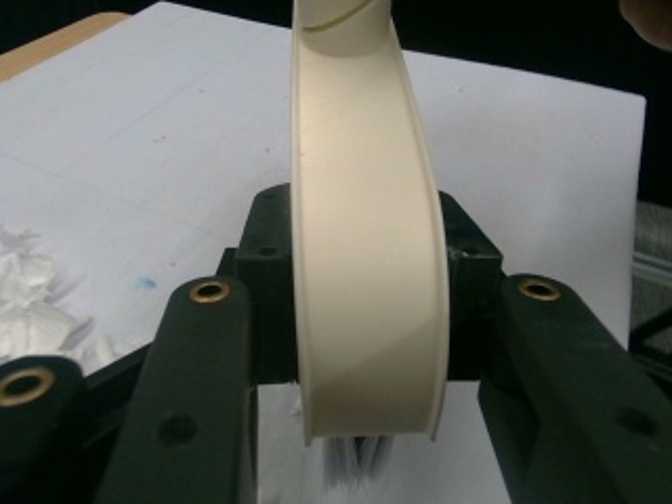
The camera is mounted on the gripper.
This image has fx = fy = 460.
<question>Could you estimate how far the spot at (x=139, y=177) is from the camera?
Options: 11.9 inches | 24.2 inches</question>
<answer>11.9 inches</answer>
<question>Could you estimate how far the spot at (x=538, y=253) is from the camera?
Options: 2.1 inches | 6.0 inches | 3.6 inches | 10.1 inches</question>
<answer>10.1 inches</answer>
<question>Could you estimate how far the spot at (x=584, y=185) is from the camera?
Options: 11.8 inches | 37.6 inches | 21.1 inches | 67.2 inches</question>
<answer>11.8 inches</answer>
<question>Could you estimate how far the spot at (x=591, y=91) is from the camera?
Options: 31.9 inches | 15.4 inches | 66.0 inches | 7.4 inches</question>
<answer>15.4 inches</answer>
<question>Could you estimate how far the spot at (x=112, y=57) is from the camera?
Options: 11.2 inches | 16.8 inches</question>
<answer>16.8 inches</answer>
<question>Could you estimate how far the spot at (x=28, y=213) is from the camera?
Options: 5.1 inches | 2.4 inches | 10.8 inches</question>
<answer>10.8 inches</answer>
